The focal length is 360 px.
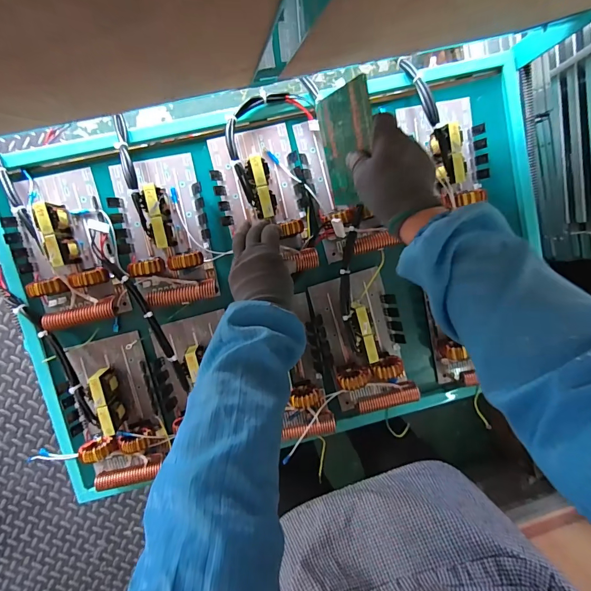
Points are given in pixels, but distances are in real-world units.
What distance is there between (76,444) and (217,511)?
1.411 feet

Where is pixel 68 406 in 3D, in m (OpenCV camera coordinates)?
(-0.349, 0.170, 0.539)

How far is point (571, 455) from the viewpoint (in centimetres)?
25.3

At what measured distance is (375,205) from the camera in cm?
38.9

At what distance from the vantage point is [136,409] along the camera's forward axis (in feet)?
1.86

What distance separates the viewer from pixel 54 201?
511 millimetres

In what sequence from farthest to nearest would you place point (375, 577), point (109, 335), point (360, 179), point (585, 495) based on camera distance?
point (109, 335) → point (375, 577) → point (360, 179) → point (585, 495)

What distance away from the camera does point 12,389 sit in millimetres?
950

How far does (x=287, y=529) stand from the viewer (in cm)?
56.6

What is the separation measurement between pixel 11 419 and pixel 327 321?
95.6 cm

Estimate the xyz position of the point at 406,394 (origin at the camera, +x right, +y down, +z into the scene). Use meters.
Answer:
(0.176, 0.156, 0.590)

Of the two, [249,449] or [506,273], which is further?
[506,273]

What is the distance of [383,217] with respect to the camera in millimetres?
386

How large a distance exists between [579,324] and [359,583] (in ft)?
1.36

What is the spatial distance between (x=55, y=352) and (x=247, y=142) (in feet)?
1.41

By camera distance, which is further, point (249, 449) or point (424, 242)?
point (424, 242)

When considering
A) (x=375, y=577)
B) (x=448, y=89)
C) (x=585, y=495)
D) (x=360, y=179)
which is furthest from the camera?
(x=448, y=89)

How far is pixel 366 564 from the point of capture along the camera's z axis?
497mm

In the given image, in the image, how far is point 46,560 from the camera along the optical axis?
1.04 meters

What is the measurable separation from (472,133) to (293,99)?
11.90 inches

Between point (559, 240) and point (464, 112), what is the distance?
352mm

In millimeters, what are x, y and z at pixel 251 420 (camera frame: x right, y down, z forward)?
(-38, 103, 299)

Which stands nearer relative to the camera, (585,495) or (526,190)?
(585,495)
